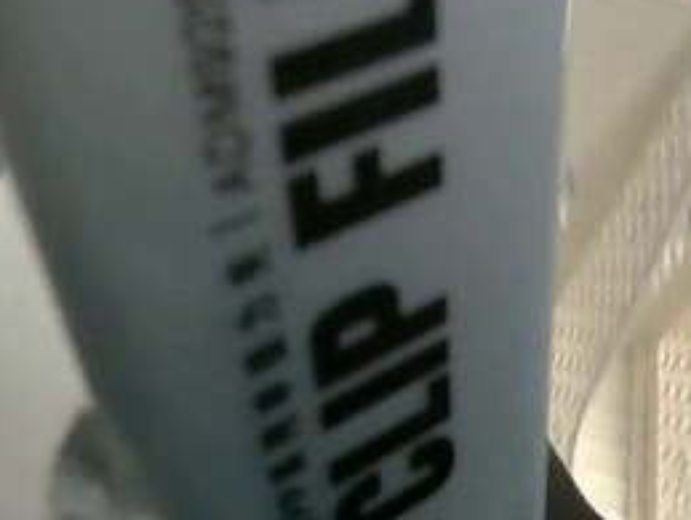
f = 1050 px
Point (673, 436) and point (196, 113): which of them is farther from the lens?
A) point (196, 113)
B) point (673, 436)
=> B
Tell me how far it is between point (673, 436) and point (196, 113).
A) 12.5 inches
B) 6.1 inches
C) 52.0 inches
D) 25.5 inches
=> D
How far away does point (188, 238) sit from the point where this was shot?
A) 2.0 inches
B) 1.1 inches
=> A
Estimate how far from the lens point (310, 28) is.
A) 1.9 inches
B) 0.7 inches
C) 1.3 inches
D) 0.9 inches
=> A
